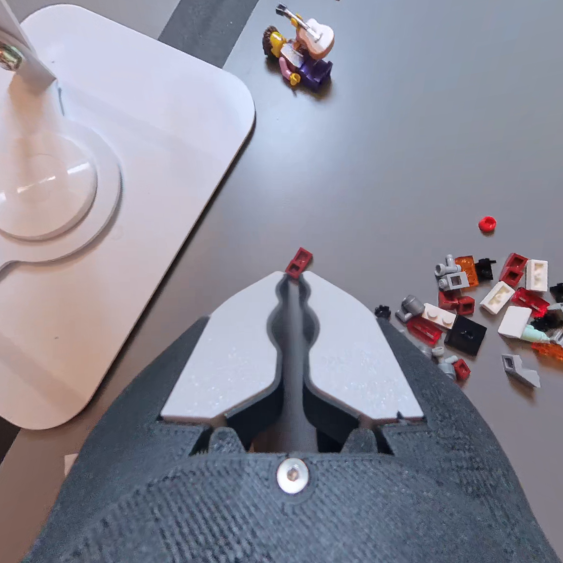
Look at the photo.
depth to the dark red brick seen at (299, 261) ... 15 centimeters
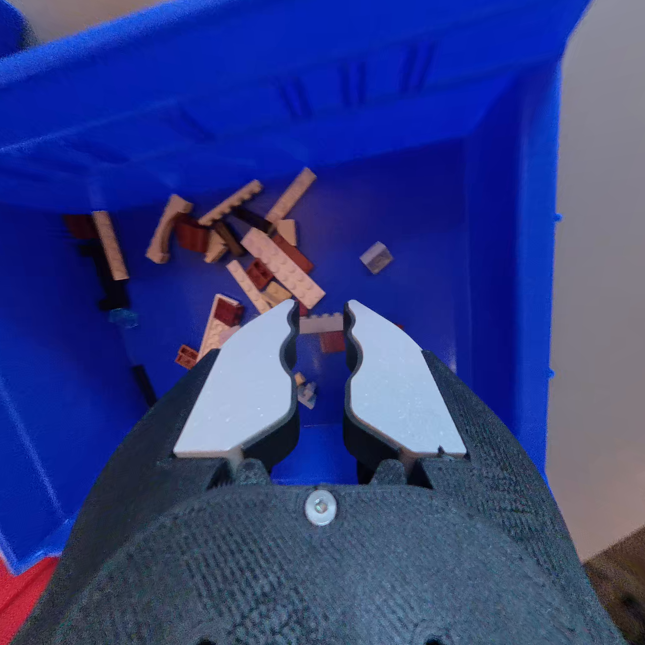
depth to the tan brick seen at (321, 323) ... 18 centimeters
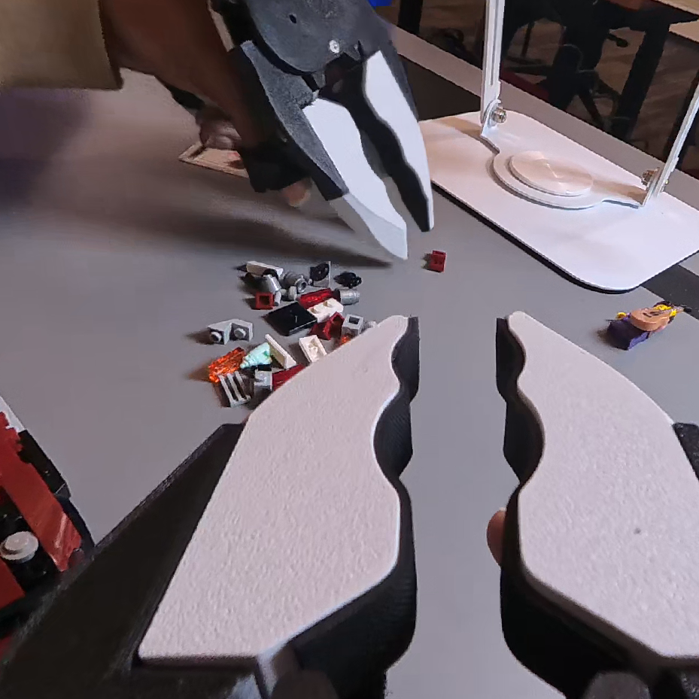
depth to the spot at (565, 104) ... 226 centimeters
